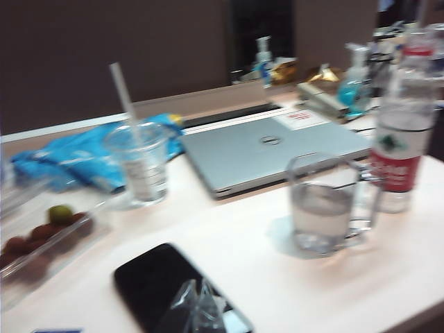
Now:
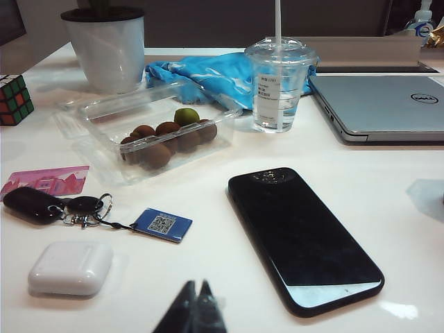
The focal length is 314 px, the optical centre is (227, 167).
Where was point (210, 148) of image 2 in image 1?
[92, 239]
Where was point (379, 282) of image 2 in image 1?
[249, 330]
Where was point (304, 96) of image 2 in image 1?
[176, 156]
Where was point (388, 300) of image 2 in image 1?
out of view
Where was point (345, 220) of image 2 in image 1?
[220, 279]
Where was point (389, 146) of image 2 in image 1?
[250, 192]
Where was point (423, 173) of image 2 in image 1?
[276, 211]
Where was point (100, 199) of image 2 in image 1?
out of view
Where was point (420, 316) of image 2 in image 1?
out of view
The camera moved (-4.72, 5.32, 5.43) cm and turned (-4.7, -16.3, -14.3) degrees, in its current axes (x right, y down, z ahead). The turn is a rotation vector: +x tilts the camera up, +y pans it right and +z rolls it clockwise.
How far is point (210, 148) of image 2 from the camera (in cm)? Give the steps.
Same point in image 1: (92, 239)
Lens distortion: small
Corrected for the turn = (92, 239) rotated by (4.7, 16.3, 14.3) degrees = (180, 186)
Disparity in y = 186 - 148 = 38 px
Pixels from centre = 186 - 167 = 19 px
Depth = (focal length * move down - pixels from centre * move ahead) / disparity = (314 * 5.32 - 19 * 5.43) / 38 = (1670.48 - 103.17) / 38 = 1567.31 / 38 = 41.2 cm
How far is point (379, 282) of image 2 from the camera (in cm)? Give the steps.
Same point in image 1: (249, 330)
Lens distortion: small
Corrected for the turn = (249, 330) rotated by (4.7, 16.3, 14.3) degrees = (300, 316)
Disparity in x = 300 - 379 = -79 px
Pixels from centre = 300 - 227 = 73 px
Depth = (focal length * move right - pixels from centre * move ahead) / disparity = (314 * (-4.72) - 73 * 5.43) / (-79) = (-1482.08 - 396.39) / (-79) = -1878.47 / (-79) = 23.8 cm
